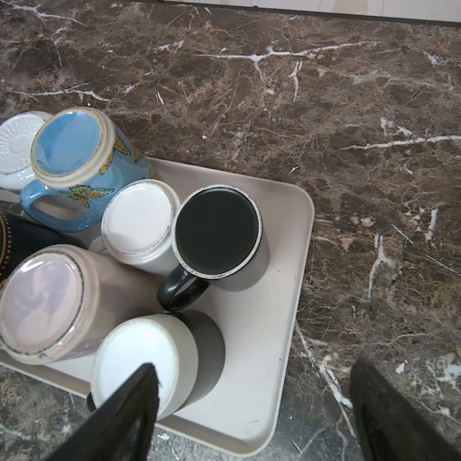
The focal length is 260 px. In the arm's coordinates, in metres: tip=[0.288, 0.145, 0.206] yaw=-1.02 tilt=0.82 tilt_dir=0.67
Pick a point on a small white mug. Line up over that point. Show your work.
Small white mug: pixel (141, 210)
Going straight down, the gripper lands at: (275, 344)
Error right in the image ≈ -0.122 m
Error up in the image ≈ 0.116 m
Image right, in the arm's axes = (cos(yaw), sin(yaw)) = (cos(-1.02), sin(-1.02)) = (0.523, -0.852)
Image up, in the arm's axes = (-sin(yaw), cos(yaw)) = (0.852, 0.523)
Move = error right × image right + error up × image up = -0.122 × (0.523, -0.852) + 0.116 × (0.852, 0.523) = (0.035, 0.165) m
Goal = tip + move = (0.288, 0.145) + (0.035, 0.165) = (0.323, 0.310) m
Length of the move = √(0.035² + 0.165²) = 0.169 m
Lined up already (within 0.02 m)? 0.169 ≥ 0.02, so no
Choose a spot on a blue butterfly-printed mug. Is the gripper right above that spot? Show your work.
Blue butterfly-printed mug: pixel (85, 159)
Going straight down, the gripper lands at: (275, 344)
Error right in the image ≈ -0.162 m
Error up in the image ≈ 0.150 m
Image right, in the arm's axes = (cos(yaw), sin(yaw)) = (cos(-1.02), sin(-1.02)) = (0.523, -0.852)
Image up, in the arm's axes = (-sin(yaw), cos(yaw)) = (0.852, 0.523)
Move = error right × image right + error up × image up = -0.162 × (0.523, -0.852) + 0.150 × (0.852, 0.523) = (0.043, 0.216) m
Goal = tip + move = (0.288, 0.145) + (0.043, 0.216) = (0.331, 0.361) m
Length of the move = √(0.043² + 0.216²) = 0.220 m
Lined up (within 0.02 m)? 0.220 ≥ 0.02, so no
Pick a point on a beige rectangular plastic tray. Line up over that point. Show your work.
Beige rectangular plastic tray: pixel (228, 421)
Going straight down, the gripper lands at: (275, 344)
Error right in the image ≈ -0.049 m
Error up in the image ≈ -0.068 m
Image right, in the arm's axes = (cos(yaw), sin(yaw)) = (cos(-1.02), sin(-1.02)) = (0.523, -0.852)
Image up, in the arm's axes = (-sin(yaw), cos(yaw)) = (0.852, 0.523)
Move = error right × image right + error up × image up = -0.049 × (0.523, -0.852) + (-0.068) × (0.852, 0.523) = (-0.084, 0.006) m
Goal = tip + move = (0.288, 0.145) + (-0.084, 0.006) = (0.204, 0.151) m
Length of the move = √((-0.084)² + 0.006²) = 0.084 m
Lined up already (within 0.02 m)? 0.084 ≥ 0.02, so no
